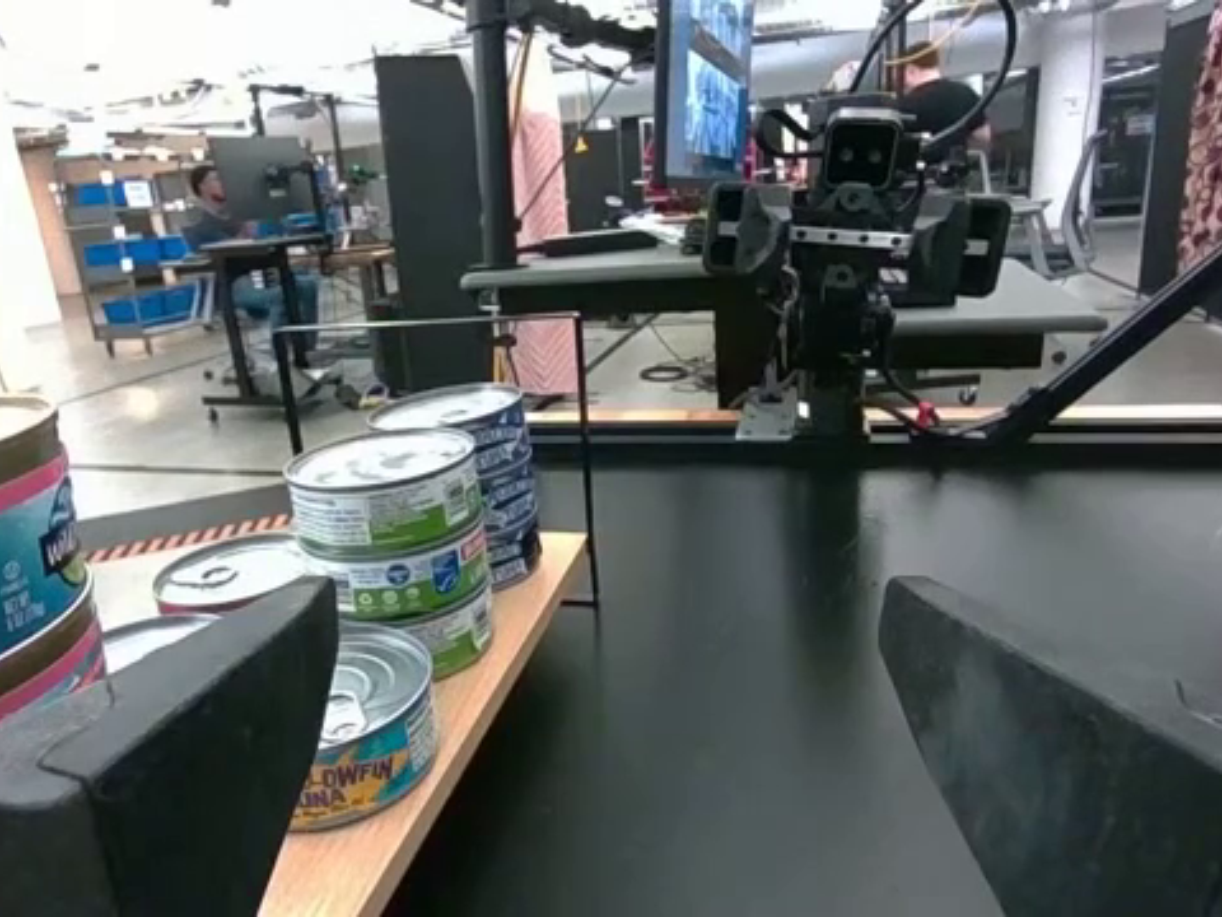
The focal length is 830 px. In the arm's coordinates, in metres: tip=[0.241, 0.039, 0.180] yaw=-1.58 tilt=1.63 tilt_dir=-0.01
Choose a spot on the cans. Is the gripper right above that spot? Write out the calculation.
Cans: at (385, 520)
Going straight down, the gripper lands: below the image
Offset right in the image: about -0.080 m
Offset up in the image: about 0.219 m
Image right, in the arm's axes = (cos(yaw), sin(yaw)) = (cos(-1.58), sin(-1.58)) = (-0.009, -1.000)
Image up, in the arm's axes = (-sin(yaw), cos(yaw)) = (1.000, -0.009)
Move = offset right * image right + offset up * image up = -0.080 * (-0.009, -1.000) + 0.219 * (1.000, -0.009) = (0.220, 0.078) m
Target = tip + move = (0.241, 0.039) + (0.220, 0.078) = (0.461, 0.117) m
Distance to move = sqrt(0.220^2 + 0.078^2) = 0.233 m
Lined up (within 0.02 m)? 0.233 >= 0.02, so no
